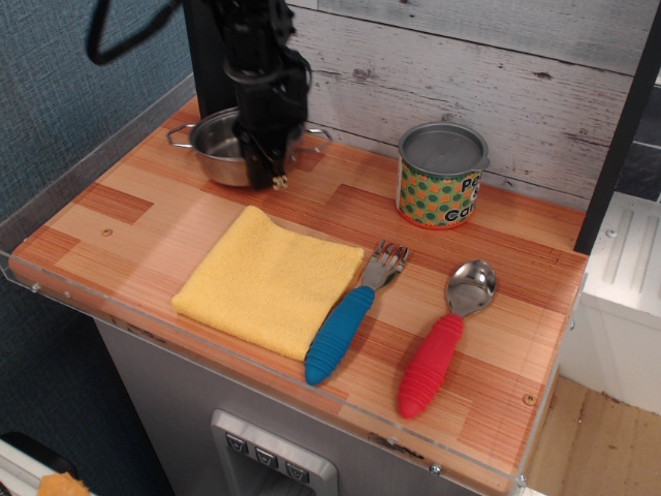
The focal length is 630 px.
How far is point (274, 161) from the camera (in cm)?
45.2
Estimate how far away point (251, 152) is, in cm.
47.1
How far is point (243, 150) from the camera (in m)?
0.506
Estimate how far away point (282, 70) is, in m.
0.441
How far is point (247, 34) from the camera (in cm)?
41.4
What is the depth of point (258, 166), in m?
0.484
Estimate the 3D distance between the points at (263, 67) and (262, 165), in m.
0.081
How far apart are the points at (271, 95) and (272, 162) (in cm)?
4.9
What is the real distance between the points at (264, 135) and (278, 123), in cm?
1.7
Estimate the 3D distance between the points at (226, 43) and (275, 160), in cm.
8.7
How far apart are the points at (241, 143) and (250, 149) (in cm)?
3.0
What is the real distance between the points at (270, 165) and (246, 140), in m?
0.047
